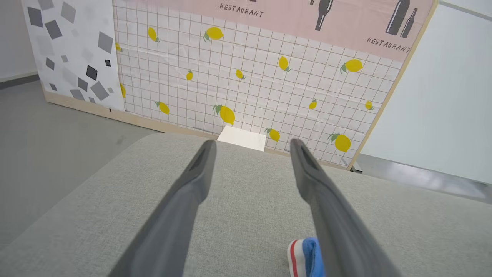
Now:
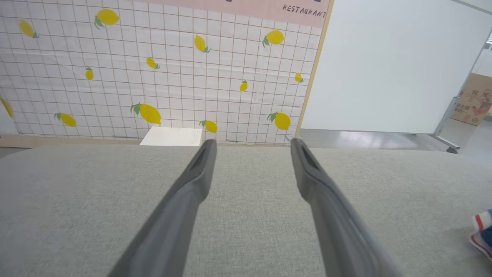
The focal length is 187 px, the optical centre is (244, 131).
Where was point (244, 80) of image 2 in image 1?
[314, 100]
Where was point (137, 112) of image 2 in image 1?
[217, 111]
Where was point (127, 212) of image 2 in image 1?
[252, 195]
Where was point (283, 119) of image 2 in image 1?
[343, 141]
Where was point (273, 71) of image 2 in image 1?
[344, 96]
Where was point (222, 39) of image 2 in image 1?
[304, 61]
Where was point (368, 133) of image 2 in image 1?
[428, 171]
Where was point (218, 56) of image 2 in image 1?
[296, 75]
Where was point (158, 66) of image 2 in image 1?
[244, 77]
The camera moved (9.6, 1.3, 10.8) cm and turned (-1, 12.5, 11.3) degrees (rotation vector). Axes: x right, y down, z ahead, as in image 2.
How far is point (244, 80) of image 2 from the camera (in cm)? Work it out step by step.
Same point in image 1: (314, 100)
Lens distortion: small
With the camera's turn undone = (314, 100) rotated by (1, -12.5, -11.3) degrees = (264, 90)
Disparity in x = 264 - 244 = 20 px
Pixels from centre = 264 - 244 = 20 px
Depth = (focal length * move right - pixels from centre * move ahead) / disparity = (187 * 9.6 - 20 * 10.8) / 20 = (1795.2 - 216) / 20 = 1579.2 / 20 = 79.0 cm
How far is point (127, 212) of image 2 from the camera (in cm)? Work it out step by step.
Same point in image 1: (252, 195)
Lens distortion: small
With the camera's turn undone = (252, 195) rotated by (1, -12.5, -11.3) degrees = (223, 193)
Disparity in x = 223 - 127 = 96 px
Pixels from centre = 223 - 244 = -21 px
Depth = (focal length * move right - pixels from centre * move ahead) / disparity = (187 * 9.6 - (-21) * 10.8) / 96 = (1795.2 - (-226.8)) / 96 = 2022 / 96 = 21.1 cm
